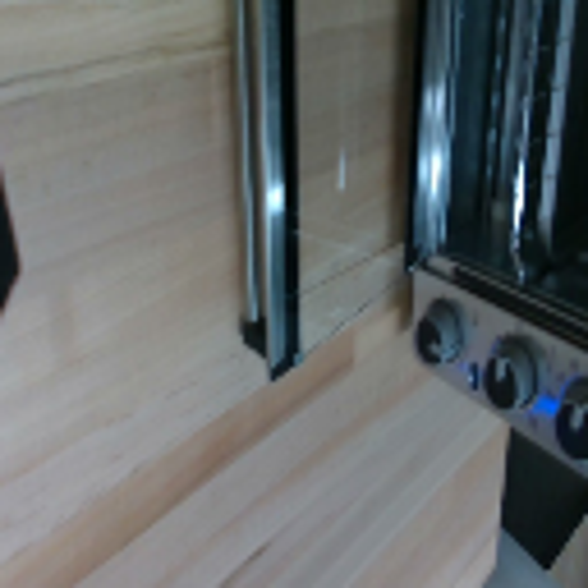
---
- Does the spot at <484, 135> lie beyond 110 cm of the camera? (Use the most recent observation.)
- No.
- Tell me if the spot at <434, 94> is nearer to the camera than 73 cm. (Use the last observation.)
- Yes.
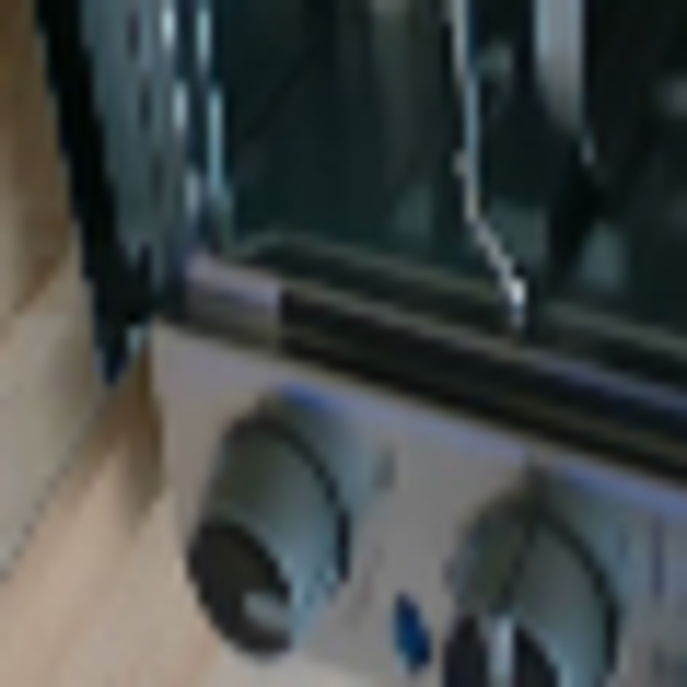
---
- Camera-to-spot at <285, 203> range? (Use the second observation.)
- About 36.1 cm.
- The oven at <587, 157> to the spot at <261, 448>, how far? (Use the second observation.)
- About 9.3 cm.
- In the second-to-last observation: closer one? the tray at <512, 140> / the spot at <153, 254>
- The spot at <153, 254>.
